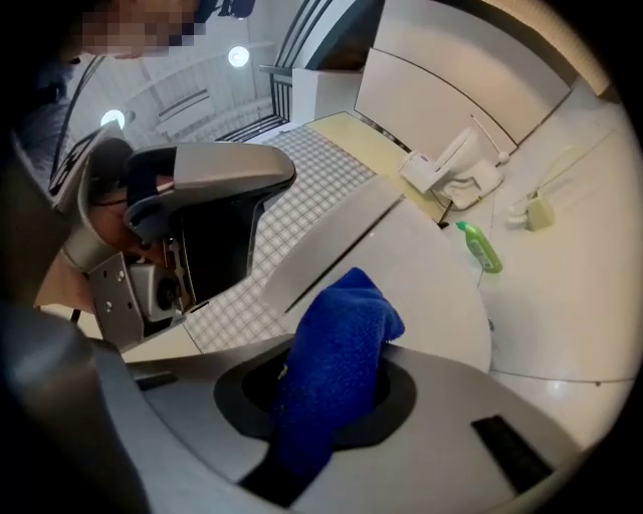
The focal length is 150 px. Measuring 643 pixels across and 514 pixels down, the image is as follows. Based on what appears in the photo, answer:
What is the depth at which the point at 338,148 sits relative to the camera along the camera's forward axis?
4.090ft

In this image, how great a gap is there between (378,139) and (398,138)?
0.280 metres

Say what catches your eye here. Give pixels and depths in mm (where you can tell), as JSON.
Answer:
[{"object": "toilet", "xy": [413, 271]}, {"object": "blue cloth", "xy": [337, 362], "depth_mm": 62}]

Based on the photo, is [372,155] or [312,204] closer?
[312,204]

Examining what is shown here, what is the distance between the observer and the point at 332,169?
1.156 m

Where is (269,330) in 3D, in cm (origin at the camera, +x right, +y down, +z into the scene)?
(-28.8, 41.9, 78.6)

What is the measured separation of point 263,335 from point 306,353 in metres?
0.863

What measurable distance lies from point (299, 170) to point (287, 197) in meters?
0.295

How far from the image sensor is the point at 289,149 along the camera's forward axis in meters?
1.188

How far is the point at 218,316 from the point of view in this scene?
0.782 metres

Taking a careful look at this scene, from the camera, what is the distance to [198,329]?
754mm

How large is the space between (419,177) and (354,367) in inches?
55.51

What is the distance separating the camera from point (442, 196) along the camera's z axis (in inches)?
42.99

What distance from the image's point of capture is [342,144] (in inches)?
50.09

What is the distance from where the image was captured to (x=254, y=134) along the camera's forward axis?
7.320 feet

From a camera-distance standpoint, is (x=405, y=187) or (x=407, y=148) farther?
(x=407, y=148)

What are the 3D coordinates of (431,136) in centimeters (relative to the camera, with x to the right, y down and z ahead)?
(112.5, -123.0, 109.1)

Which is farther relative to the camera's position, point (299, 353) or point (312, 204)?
point (312, 204)
